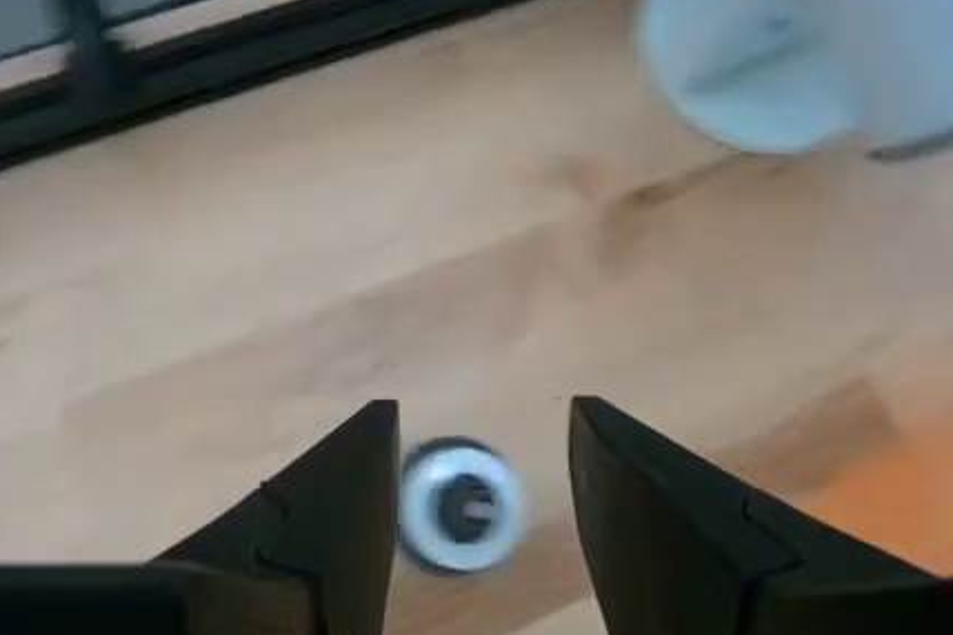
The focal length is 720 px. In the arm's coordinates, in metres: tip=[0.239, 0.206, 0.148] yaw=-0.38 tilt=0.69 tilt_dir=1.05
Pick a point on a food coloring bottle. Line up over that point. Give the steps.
Food coloring bottle: pixel (456, 507)
Going straight down, the gripper lands at: (441, 476)
Gap right in the picture ≈ 0.003 m
Gap up in the picture ≈ -0.007 m
Picture right, in the arm's axes = (cos(yaw), sin(yaw)) = (cos(-0.38), sin(-0.38)) = (0.929, -0.371)
Picture up, in the arm's axes = (-sin(yaw), cos(yaw)) = (0.371, 0.929)
Move = gap right * picture right + gap up * picture up = 0.003 * (0.929, -0.371) + (-0.007) * (0.371, 0.929) = (0.000, -0.008) m
Target = tip + move = (0.239, 0.206) + (0.000, -0.008) = (0.239, 0.198) m
Distance to move = sqrt(0.000^2 + (-0.008)^2) = 0.008 m
Already lined up (within 0.02 m)? 0.008 < 0.02, so yes
